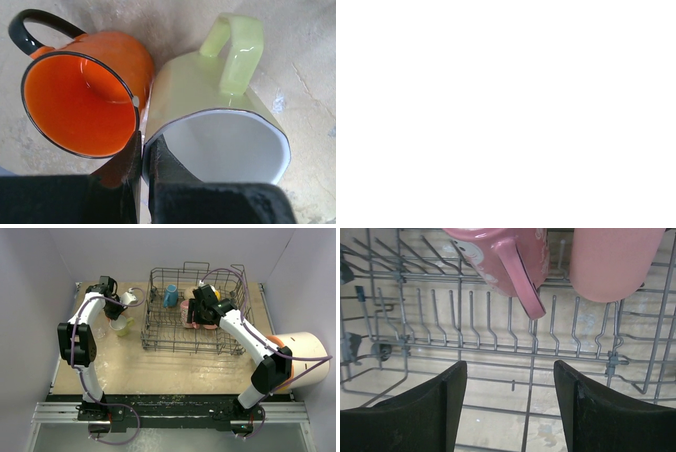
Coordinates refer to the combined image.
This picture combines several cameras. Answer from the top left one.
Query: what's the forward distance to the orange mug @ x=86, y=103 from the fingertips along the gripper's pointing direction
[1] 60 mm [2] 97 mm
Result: [1]
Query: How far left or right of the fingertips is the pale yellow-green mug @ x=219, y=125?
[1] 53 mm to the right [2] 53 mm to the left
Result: [1]
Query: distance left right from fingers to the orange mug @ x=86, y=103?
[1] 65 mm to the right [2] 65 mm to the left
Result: [2]
